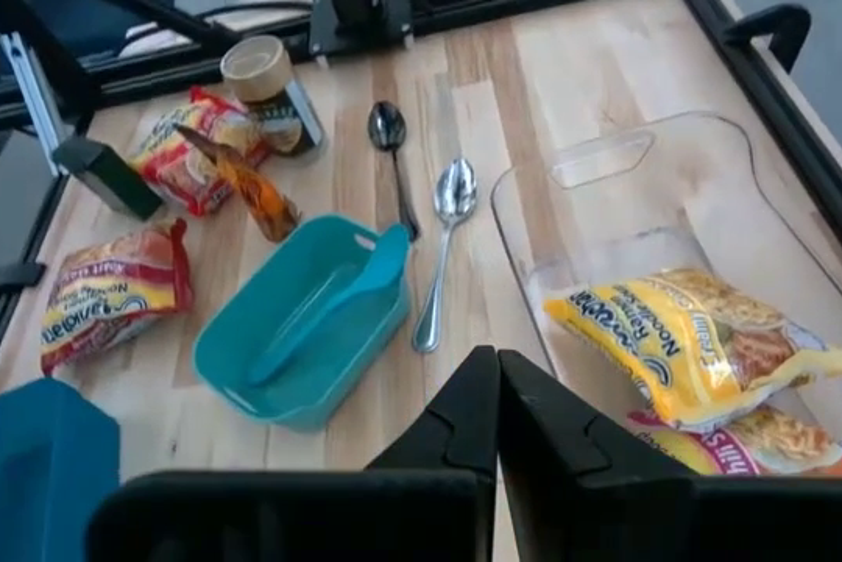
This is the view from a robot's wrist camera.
> How wide does the hand have to open to take the seasoning jar @ <258, 72>?
A) 3cm
B) 5cm
B
> what depth is the seasoning jar @ <258, 72> at
A) 20cm
B) 43cm
B
